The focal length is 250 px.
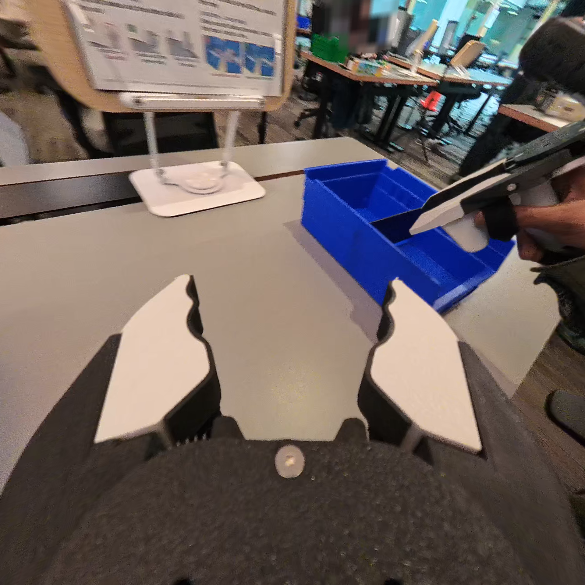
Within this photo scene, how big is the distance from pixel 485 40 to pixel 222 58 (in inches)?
267.37

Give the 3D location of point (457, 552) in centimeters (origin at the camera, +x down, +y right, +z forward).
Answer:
(4.1, 2.6, 3.9)

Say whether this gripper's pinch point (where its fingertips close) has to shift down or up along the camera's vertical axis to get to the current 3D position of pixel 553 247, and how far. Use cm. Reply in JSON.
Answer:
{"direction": "up", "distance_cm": 3.2}

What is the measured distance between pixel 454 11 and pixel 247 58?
7.108 metres

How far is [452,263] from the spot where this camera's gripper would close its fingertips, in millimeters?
427

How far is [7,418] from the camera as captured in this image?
0.710ft

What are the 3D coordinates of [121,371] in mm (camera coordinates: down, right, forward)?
(23, -50, 71)

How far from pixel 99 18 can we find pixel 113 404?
426 mm

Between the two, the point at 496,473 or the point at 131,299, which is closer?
the point at 496,473

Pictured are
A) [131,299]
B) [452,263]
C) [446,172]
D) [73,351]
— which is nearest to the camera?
[73,351]

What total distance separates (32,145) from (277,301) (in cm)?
263.4

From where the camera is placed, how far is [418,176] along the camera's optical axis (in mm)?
2700

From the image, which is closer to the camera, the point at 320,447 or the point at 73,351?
the point at 320,447

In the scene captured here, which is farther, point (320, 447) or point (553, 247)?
point (553, 247)

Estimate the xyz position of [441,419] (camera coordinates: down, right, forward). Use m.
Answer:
(0.032, 0.037, 0.061)

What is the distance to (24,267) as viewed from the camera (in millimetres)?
314

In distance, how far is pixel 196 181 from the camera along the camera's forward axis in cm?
49.0

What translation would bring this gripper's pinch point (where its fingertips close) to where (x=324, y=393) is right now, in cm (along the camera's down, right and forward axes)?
(12.5, 3.7, 13.6)

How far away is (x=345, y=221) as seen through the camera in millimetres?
368

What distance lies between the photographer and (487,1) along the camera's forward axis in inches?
159.03

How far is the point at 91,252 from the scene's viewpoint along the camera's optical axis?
34.7cm

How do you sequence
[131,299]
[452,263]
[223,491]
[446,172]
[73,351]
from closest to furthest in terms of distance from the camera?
[223,491]
[73,351]
[131,299]
[452,263]
[446,172]

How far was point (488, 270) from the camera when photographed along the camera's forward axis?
1.311ft

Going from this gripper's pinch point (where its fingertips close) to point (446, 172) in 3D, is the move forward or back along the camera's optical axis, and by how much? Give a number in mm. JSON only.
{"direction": "forward", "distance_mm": 2761}

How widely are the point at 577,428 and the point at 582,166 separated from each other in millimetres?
388

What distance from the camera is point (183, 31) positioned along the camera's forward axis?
0.314m

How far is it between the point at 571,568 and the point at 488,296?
1.655ft
